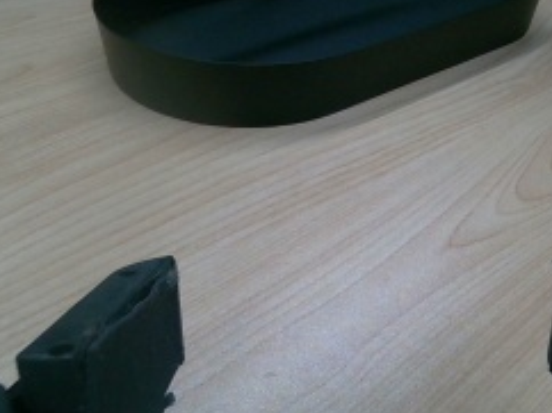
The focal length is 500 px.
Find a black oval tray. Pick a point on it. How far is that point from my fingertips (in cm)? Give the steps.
Where the fingertips would meet: pixel (361, 291), depth: about 11.4 cm
Black oval tray: pixel (288, 76), depth: about 22.0 cm
Forward = object depth - fingertip depth = 22.0 - 11.4 = 10.6 cm
Right of the fingertips: about -2.3 cm
Down from the fingertips: about -8.8 cm
Distance = sqrt(forward^2 + right^2 + down^2) = sqrt(10.6^2 + (-2.3)^2 + (-8.8)^2) = 14.0 cm
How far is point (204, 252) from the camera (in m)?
0.179
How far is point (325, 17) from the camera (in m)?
0.317
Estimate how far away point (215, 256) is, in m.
0.178
